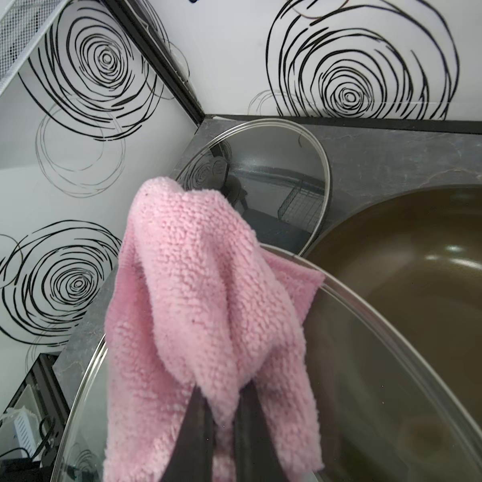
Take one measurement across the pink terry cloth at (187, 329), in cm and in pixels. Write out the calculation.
Physical span ≈ 7.2 cm
Opposite edges: (106, 329), (302, 330)
Apparent span = √((302 − 106)² + (330 − 329)²) = 196 px
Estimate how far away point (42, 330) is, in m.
0.668
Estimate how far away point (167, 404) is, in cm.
9.1
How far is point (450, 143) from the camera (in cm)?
37.6
